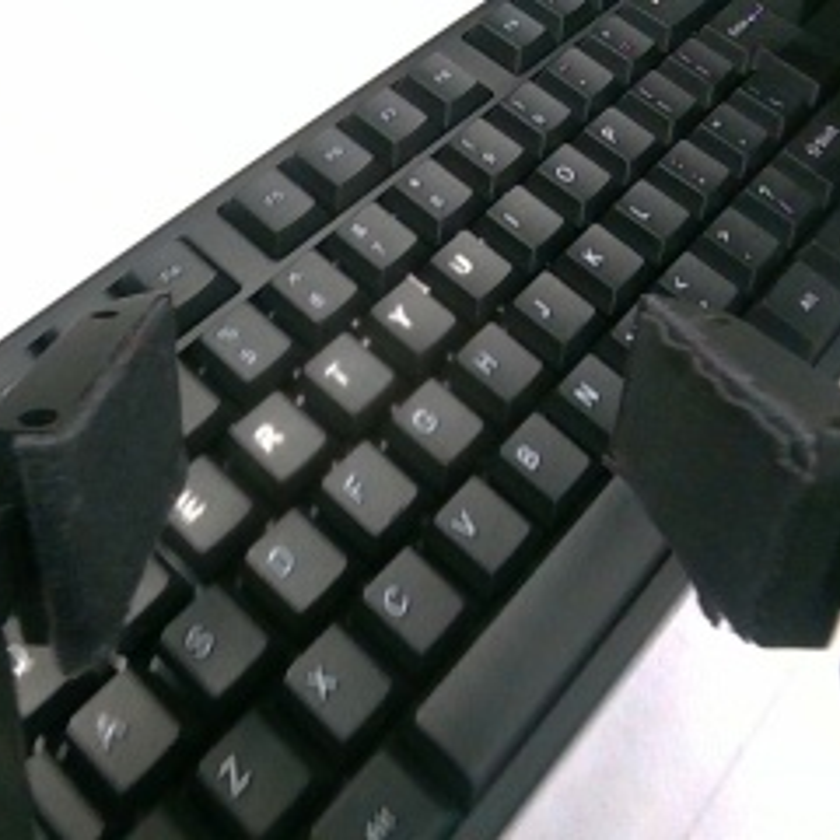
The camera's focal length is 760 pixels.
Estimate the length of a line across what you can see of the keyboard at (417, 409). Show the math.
Physical span: about 13.0 cm
Edge pixels: (246, 168), (611, 682)
Span in pixels = sqrt((611 - 246)^2 + (682 - 168)^2) = 630 px
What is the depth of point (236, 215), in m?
0.165
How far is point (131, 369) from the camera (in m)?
0.092
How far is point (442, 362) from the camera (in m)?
0.156
